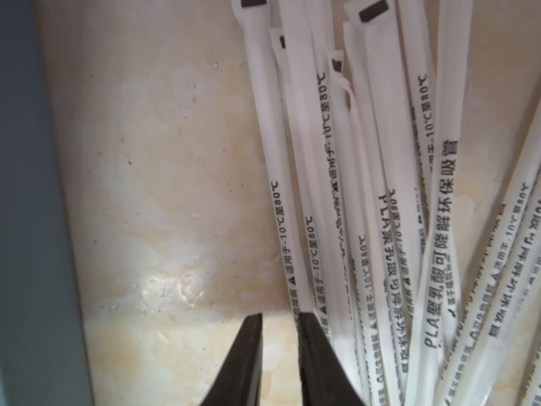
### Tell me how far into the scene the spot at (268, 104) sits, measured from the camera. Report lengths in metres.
0.101

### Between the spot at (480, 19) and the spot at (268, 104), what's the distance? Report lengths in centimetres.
10.0

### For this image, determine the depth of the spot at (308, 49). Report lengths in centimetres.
9.9

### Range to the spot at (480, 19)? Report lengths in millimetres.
103

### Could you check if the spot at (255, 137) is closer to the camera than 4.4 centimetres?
no

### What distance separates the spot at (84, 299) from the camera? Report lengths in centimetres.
10.9

